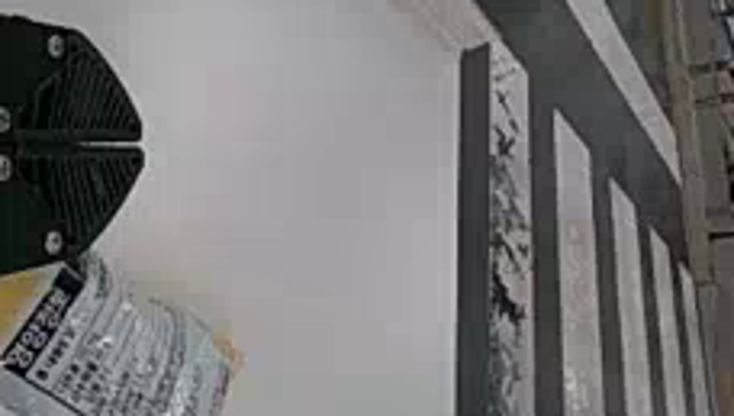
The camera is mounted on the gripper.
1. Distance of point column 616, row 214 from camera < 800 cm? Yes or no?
yes
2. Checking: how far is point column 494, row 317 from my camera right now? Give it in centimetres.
about 247.7 cm
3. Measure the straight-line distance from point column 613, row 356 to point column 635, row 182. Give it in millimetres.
about 1502 mm
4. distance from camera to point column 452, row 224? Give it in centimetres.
about 59.3 cm
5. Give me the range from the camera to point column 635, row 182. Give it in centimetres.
about 467.5 cm
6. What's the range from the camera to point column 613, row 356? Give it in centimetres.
about 362.0 cm
